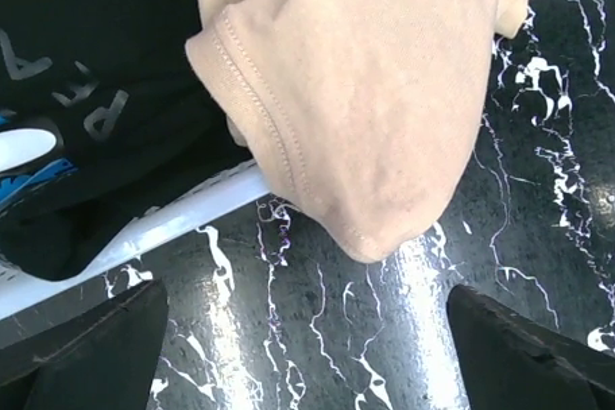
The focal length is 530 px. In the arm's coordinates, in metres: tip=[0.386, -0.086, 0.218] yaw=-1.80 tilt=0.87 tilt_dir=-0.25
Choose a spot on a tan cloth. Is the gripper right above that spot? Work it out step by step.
Tan cloth: at (354, 11)
Spot straight below the gripper: (302, 256)
Gap right in the picture ~ 0.020 m
Gap up in the picture ~ 0.109 m
Picture right, in the arm's axes = (cos(yaw), sin(yaw)) = (cos(-1.80), sin(-1.80)) = (-0.227, -0.974)
Picture up, in the arm's axes = (-sin(yaw), cos(yaw)) = (0.974, -0.227)
Move = gap right * picture right + gap up * picture up = 0.020 * (-0.227, -0.974) + 0.109 * (0.974, -0.227) = (0.102, -0.044) m
Target = tip + move = (0.386, -0.086) + (0.102, -0.044) = (0.488, -0.130) m
Distance to move = sqrt(0.102**2 + (-0.044)**2) = 0.111 m
Lined up (within 0.02 m)? 0.111 >= 0.02, so no
